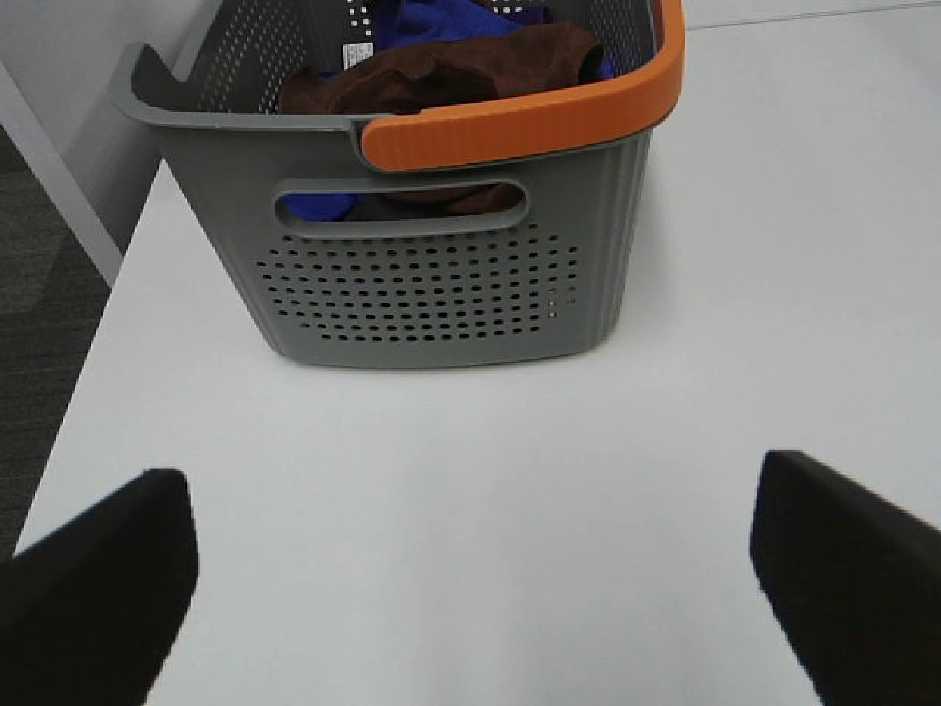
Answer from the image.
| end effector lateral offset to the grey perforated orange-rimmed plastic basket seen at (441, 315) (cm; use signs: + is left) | 1 |
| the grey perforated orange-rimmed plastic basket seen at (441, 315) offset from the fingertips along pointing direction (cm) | 28 |
